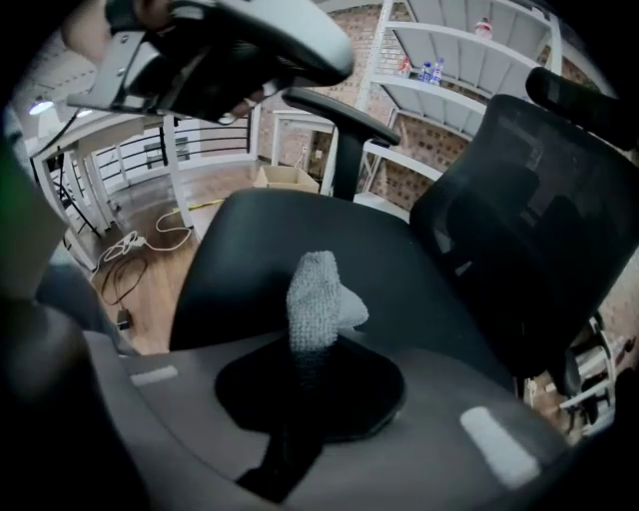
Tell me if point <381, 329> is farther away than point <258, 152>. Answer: No.
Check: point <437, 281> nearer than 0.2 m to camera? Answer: No.
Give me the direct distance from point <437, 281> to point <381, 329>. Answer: 0.188 m or so.
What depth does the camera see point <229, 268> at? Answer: I'd say 0.140 m.
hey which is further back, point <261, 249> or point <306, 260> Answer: Point <261, 249> lies farther out.
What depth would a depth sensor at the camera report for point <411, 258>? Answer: The depth is 0.253 m.
